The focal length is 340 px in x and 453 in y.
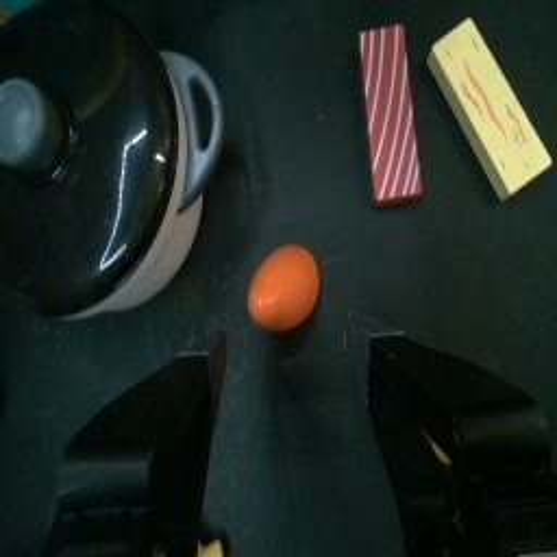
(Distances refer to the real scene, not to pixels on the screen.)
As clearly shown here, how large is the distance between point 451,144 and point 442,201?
0.026 metres

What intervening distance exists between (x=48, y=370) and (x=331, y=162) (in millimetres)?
202

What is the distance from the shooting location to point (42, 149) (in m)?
0.135

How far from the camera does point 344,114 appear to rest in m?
0.203

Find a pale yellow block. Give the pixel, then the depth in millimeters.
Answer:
(499, 103), 184 millimeters

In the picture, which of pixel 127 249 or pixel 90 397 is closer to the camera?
pixel 127 249

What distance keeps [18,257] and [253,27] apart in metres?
0.163

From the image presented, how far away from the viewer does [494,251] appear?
18.9 cm

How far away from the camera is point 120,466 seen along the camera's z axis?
7.4 centimetres

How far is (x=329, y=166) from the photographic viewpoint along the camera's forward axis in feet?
0.664

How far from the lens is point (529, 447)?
6.9 cm

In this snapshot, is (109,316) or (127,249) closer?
(127,249)

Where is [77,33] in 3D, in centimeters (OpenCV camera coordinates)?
(-8.9, -8.1, 14.8)

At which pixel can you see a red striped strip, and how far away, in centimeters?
(390, 109), 19.0 centimeters

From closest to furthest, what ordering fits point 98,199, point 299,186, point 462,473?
point 462,473, point 98,199, point 299,186

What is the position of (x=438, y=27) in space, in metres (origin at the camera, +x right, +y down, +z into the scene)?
(0.094, -0.113, 0.200)

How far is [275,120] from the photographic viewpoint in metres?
0.208

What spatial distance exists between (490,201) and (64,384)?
0.268 m

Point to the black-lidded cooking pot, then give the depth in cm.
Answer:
(96, 166), 14.4 cm

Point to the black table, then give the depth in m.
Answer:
[499,283], 0.187 m

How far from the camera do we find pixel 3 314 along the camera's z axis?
0.220 metres
